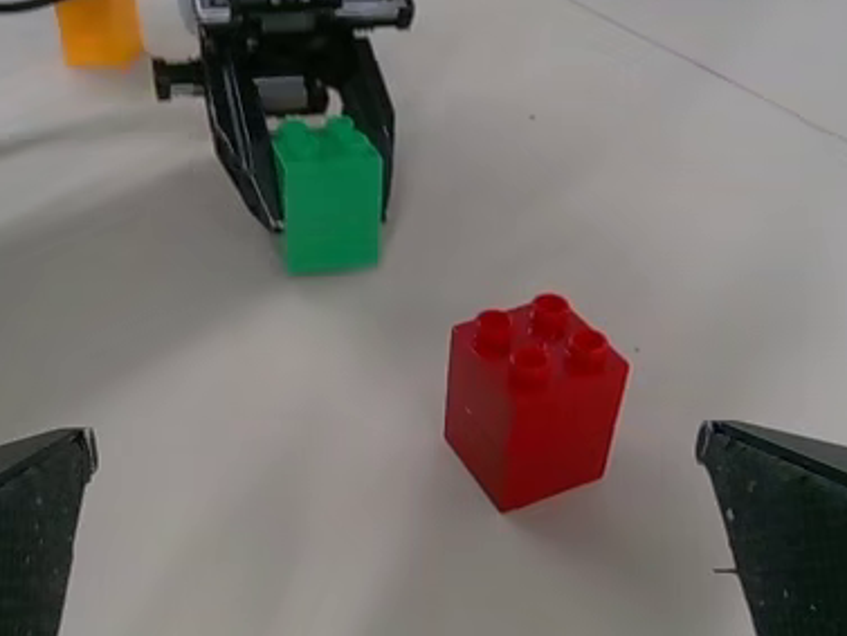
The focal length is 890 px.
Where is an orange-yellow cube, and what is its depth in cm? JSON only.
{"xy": [99, 23], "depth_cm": 42.6}
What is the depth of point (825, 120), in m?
0.383
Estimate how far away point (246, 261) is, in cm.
30.1
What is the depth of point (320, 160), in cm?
27.1
